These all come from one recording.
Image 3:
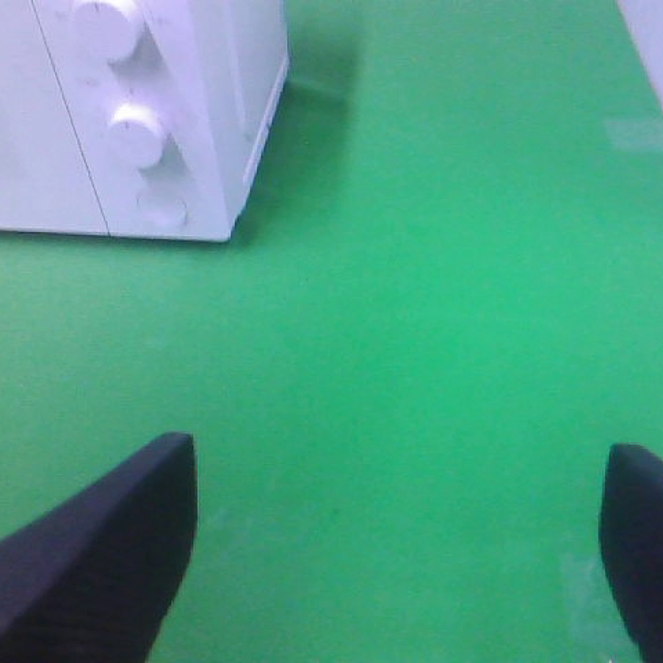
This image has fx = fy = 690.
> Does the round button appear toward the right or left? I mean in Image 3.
Left.
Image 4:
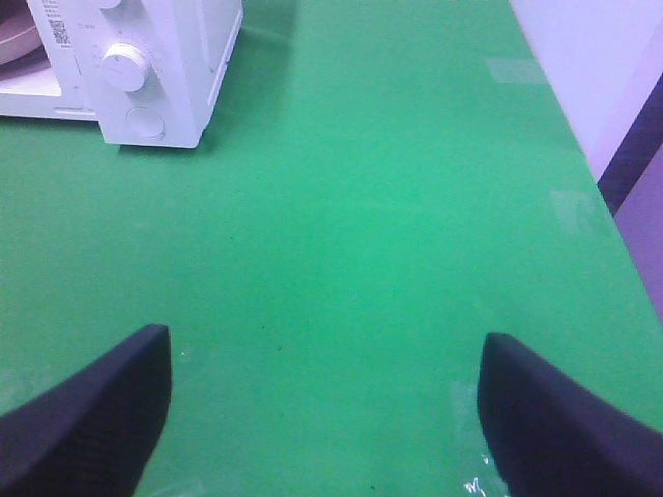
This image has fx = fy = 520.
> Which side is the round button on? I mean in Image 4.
Left.
